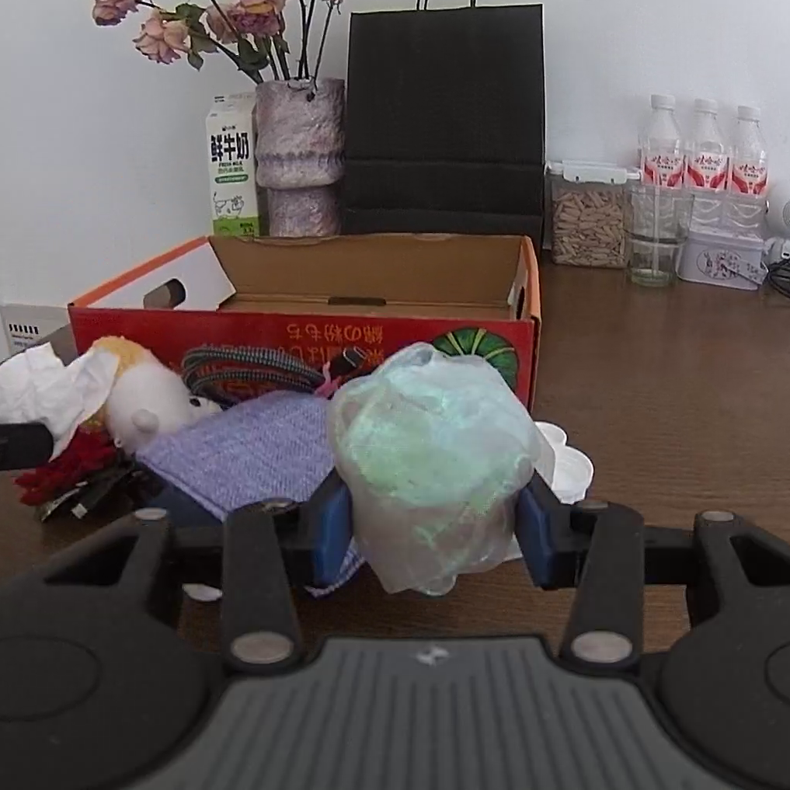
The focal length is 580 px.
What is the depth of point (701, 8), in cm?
64.6
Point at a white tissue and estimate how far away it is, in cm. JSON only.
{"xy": [29, 388], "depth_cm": 20.3}
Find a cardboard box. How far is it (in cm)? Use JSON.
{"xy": [375, 294], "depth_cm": 57.9}
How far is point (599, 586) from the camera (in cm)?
7.0
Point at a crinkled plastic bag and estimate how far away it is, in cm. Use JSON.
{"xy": [435, 444], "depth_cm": 12.2}
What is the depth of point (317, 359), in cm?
35.4
